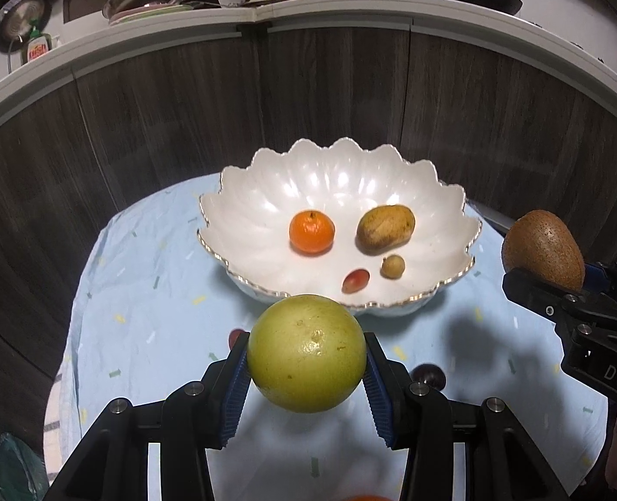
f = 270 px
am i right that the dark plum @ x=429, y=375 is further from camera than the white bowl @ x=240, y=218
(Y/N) N.
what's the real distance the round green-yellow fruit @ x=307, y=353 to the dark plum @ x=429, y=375 132mm.
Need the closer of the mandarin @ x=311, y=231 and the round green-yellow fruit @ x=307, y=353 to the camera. The round green-yellow fruit.
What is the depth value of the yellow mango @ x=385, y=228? 264mm.
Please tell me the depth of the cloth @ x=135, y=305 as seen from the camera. 233mm.
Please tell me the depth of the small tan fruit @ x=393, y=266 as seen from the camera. 243mm.
